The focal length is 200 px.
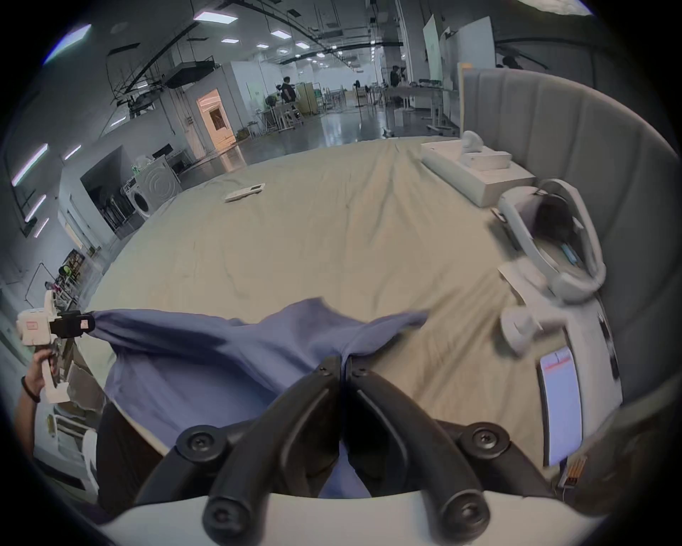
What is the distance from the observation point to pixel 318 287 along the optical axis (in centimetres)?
31.4

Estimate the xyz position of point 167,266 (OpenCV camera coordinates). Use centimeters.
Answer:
(-51.4, -2.2, 45.7)

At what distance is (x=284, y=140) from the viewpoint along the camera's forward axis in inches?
139.31

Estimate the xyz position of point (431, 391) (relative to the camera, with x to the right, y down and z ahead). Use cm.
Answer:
(10.3, 13.4, 19.1)

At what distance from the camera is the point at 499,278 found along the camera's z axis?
257 mm

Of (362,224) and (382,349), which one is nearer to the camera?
(382,349)

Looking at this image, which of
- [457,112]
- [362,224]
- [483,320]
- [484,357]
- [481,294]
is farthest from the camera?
[457,112]

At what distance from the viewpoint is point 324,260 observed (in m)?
0.349

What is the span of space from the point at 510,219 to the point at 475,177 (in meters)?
0.140

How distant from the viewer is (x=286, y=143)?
337.3cm

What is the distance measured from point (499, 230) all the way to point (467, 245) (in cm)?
10.0

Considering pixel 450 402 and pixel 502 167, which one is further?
pixel 502 167

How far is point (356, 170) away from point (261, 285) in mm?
454

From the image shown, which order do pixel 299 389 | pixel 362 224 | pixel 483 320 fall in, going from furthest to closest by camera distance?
pixel 362 224, pixel 483 320, pixel 299 389

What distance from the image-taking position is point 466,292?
259mm

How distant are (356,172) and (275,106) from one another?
20.089 feet

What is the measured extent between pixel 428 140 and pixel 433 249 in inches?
27.11

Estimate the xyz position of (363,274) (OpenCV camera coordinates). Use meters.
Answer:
(0.035, 0.002, 0.314)

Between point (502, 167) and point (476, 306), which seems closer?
point (476, 306)

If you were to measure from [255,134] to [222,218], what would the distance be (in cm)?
650.3

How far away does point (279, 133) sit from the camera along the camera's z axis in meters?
4.421

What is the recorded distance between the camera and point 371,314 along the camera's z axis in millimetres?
270

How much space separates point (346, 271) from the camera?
32.5 centimetres
